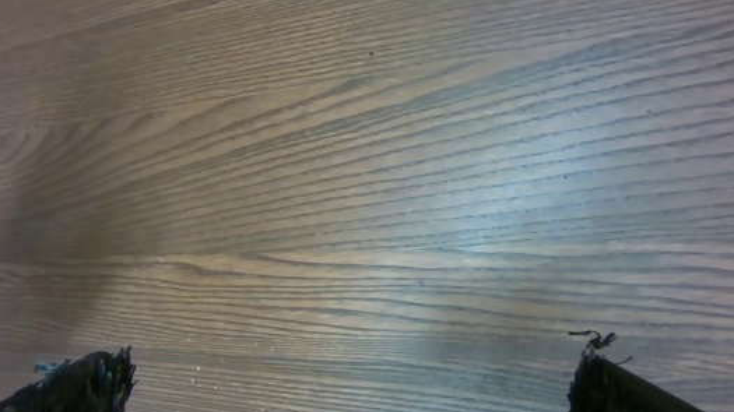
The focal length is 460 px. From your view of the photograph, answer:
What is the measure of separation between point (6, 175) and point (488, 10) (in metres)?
0.448

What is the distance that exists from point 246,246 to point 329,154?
91mm

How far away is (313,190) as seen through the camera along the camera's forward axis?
31.7 centimetres

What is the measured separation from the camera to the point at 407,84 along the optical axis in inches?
11.97

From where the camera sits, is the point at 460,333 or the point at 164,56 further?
the point at 164,56

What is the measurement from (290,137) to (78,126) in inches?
8.34

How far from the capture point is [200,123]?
1.158 ft

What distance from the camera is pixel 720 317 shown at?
0.239 meters

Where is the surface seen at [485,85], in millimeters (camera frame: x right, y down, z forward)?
(75, -76, 288)

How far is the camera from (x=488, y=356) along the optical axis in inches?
10.69

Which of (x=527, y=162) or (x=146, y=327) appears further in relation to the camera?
(x=146, y=327)

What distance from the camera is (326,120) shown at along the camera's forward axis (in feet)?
1.049

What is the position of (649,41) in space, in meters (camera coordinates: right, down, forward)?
(0.161, -0.094, 0.262)

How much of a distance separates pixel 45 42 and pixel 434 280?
1.383ft

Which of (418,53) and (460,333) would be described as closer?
(460,333)

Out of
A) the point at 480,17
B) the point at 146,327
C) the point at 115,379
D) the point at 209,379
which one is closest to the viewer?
the point at 115,379

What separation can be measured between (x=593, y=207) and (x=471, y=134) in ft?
0.270

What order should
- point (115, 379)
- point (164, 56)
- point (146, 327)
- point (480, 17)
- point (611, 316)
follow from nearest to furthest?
point (115, 379) < point (611, 316) < point (480, 17) < point (146, 327) < point (164, 56)

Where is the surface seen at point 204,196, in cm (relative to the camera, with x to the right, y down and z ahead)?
(-12.5, -0.7, 34.5)

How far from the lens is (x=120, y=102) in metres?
0.381

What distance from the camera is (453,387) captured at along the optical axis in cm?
27.6

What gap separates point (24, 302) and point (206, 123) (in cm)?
23.9

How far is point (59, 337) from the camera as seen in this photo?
0.375m
